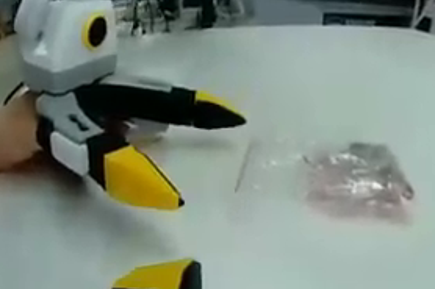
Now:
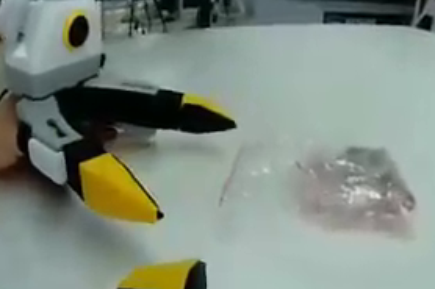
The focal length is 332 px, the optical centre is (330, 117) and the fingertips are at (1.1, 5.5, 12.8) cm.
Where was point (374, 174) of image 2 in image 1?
[376, 167]
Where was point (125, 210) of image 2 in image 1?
[148, 198]
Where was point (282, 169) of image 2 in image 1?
[290, 162]
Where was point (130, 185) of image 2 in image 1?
[153, 174]
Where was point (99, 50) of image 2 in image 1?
[115, 49]
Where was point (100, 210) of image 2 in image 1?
[123, 199]
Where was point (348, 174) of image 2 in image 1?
[352, 167]
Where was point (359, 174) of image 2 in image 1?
[361, 166]
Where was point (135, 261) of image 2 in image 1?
[152, 250]
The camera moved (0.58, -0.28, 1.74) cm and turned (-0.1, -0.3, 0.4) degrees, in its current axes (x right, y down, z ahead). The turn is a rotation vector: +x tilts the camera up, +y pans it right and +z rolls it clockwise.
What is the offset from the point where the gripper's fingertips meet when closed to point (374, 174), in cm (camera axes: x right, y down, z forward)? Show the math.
Match in image 1: (376, 167)
Lens distortion: small
Without the rotation = (376, 167) rotated by (0.1, 0.3, -0.4) degrees = (378, 166)
Parallax in y = 166 - 174 = -8 px, too small to triangulate
Depth: about 22.5 cm
Right of the camera = (x - centre x) * depth / focal length = (374 - 330) * 22.5 / 332 = 3.0 cm
Down from the camera = (y - centre y) * depth / focal length = (174 - 117) * 22.5 / 332 = 3.9 cm
Offset = (right, down, depth) - fingertips = (3.0, 3.9, 22.5) - (1.1, 5.5, 12.8) = (1.9, -1.6, 9.7) cm
Between the fingers? no
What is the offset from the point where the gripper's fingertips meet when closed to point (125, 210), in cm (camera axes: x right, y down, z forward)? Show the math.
Match in image 1: (148, 198)
Lens distortion: too large to triangulate
Depth: about 13.9 cm
Right of the camera: about -10.2 cm
Down from the camera: about 4.6 cm
Offset = (right, down, depth) - fingertips = (-10.2, 4.6, 13.9) - (1.1, 5.5, 12.8) = (-11.3, -0.9, 1.1) cm
Between the fingers? no
